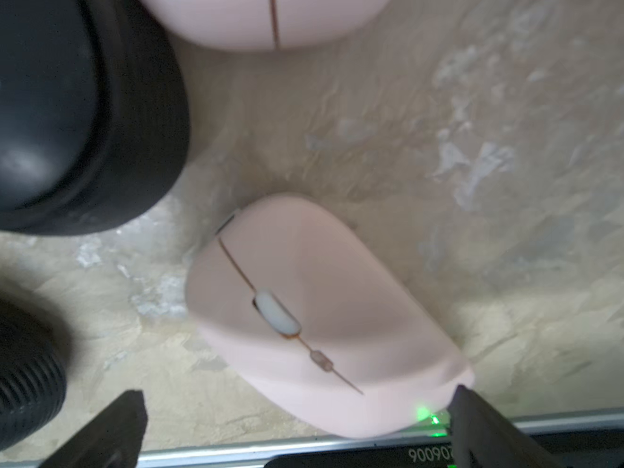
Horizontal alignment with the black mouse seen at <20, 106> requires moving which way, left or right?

left

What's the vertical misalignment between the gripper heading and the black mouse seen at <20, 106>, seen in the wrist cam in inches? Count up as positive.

3

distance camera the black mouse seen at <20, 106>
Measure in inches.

2

